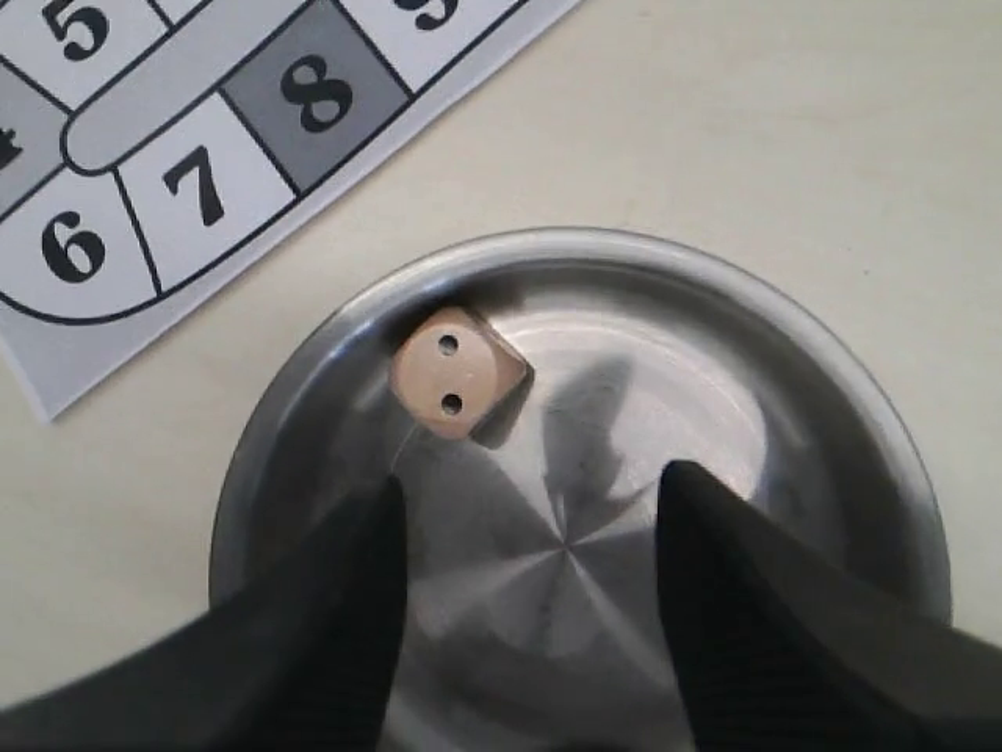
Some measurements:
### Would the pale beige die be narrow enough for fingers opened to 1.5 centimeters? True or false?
False

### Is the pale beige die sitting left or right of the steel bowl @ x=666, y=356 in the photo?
Left

